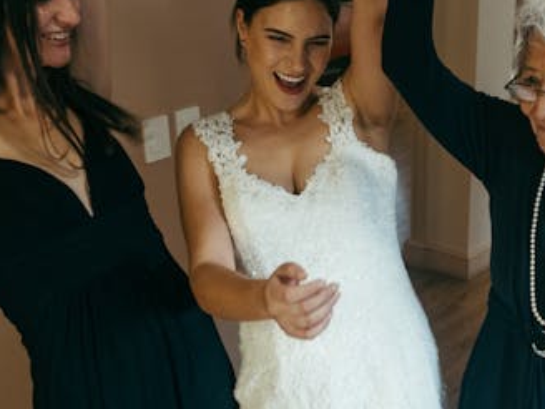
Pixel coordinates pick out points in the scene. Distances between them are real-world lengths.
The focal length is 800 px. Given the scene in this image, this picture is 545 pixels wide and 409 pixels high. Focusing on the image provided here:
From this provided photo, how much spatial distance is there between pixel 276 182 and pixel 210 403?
44 cm

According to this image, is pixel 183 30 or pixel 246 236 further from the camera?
pixel 183 30

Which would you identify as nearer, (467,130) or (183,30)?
(467,130)

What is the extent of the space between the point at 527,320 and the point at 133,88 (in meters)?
1.34

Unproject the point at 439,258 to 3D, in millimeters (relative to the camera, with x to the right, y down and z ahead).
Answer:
(835, 271, 3908)

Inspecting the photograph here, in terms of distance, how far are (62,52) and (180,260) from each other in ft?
3.70

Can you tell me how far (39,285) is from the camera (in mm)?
1411

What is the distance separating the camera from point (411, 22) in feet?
4.19

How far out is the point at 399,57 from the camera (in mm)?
1311

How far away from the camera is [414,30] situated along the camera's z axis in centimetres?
128

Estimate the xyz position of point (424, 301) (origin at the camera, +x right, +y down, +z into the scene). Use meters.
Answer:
(0.71, 0.45, 3.66)

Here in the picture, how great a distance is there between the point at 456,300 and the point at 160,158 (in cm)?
184

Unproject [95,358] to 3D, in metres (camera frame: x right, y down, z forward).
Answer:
(-0.30, 0.27, 1.46)

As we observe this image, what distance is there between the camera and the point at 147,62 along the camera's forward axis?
7.39ft

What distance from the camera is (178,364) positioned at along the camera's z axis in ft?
5.00

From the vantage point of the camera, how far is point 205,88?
241 cm

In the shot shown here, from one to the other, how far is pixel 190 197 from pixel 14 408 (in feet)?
3.46

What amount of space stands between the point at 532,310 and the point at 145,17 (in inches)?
54.5

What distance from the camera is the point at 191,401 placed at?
1.52 meters

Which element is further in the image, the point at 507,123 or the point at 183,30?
the point at 183,30

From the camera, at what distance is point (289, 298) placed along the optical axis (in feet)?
3.74
